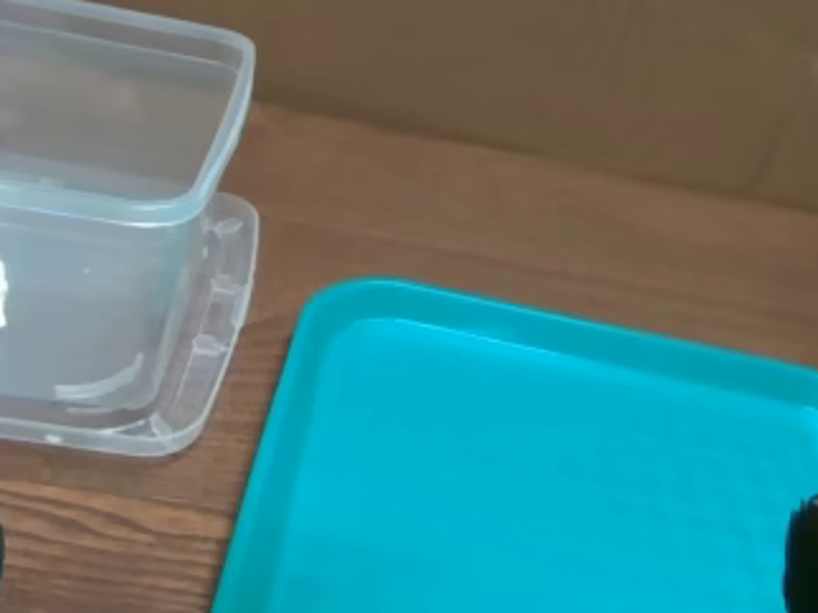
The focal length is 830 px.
So is the large teal plastic serving tray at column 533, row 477 left of the fingers, or right of them?
Right
how far do the fingers have to go forward to get to the large teal plastic serving tray
Measure in centimetres.
19 cm
